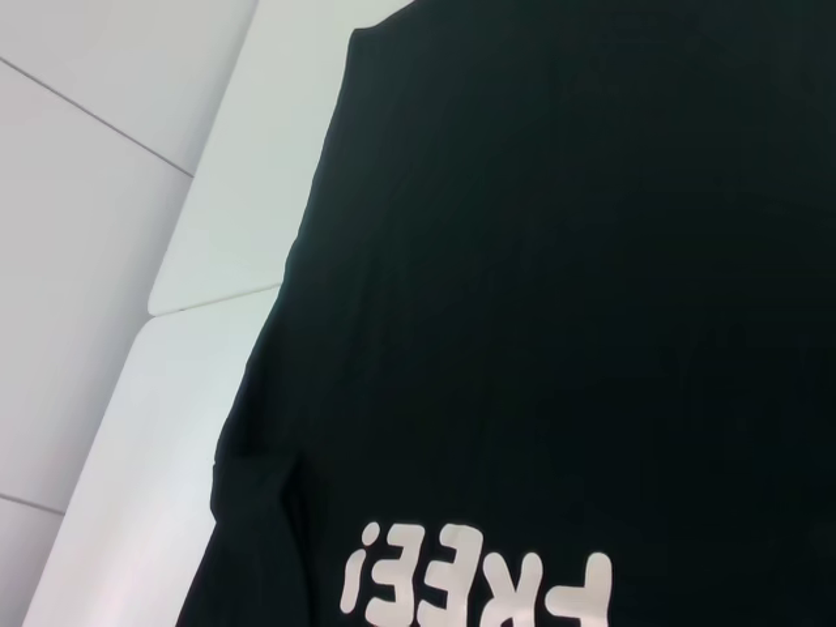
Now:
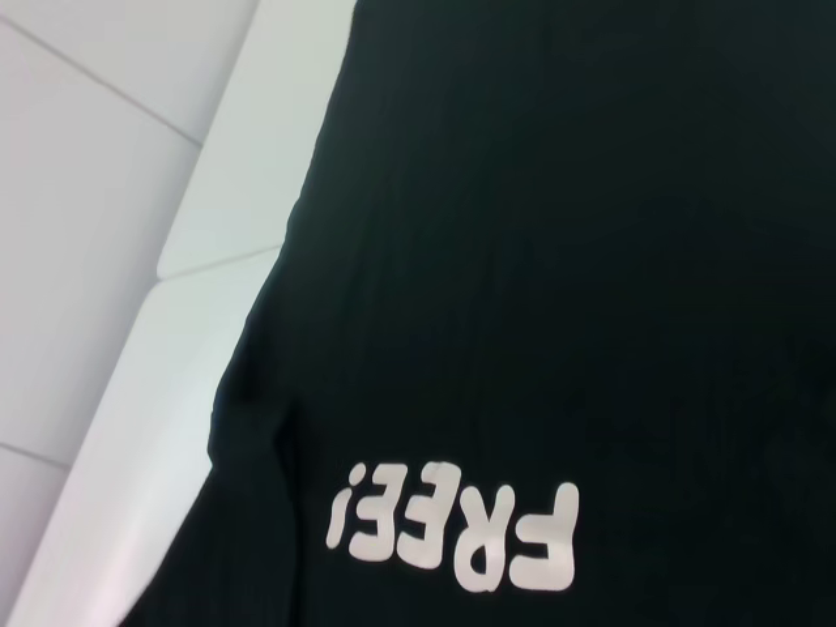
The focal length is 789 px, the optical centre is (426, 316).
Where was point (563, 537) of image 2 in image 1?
[597, 611]
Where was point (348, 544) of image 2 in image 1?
[363, 609]
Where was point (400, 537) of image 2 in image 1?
[420, 605]
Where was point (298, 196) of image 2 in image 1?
[296, 236]
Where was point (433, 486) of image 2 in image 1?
[453, 551]
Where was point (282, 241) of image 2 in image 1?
[281, 281]
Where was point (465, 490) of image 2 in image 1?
[488, 556]
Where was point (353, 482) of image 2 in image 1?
[366, 543]
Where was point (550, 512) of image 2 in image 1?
[581, 584]
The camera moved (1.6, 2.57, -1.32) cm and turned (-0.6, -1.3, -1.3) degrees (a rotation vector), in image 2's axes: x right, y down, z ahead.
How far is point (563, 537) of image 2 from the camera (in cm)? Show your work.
Match in image 1: (597, 611)
Lens distortion: small
With the camera's turn undone = (597, 611) rotated by (0.6, 1.3, 1.3) degrees = (608, 607)
Shift in y = 607 − 537 = 70 px
Pixels from centre = 607 − 316 = 291 px
Depth = (focal length × move down − pixels from centre × move ahead) / shift = (789 × 2.57 − 291 × (-1.32)) / 70 = (2027.73 − (-384.12)) / 70 = 2411.85 / 70 = 34.5 cm
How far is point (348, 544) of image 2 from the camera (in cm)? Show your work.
Match in image 1: (363, 609)
Lens distortion: small
With the camera's turn undone = (363, 609) rotated by (0.6, 1.3, 1.3) degrees = (375, 598)
Shift in y = 598 − 544 = 54 px
Pixels from centre = 598 − 316 = 282 px
Depth = (focal length × move down − pixels from centre × move ahead) / shift = (789 × 2.57 − 282 × (-1.32)) / 54 = (2027.73 − (-372.24)) / 54 = 2399.97 / 54 = 44.4 cm
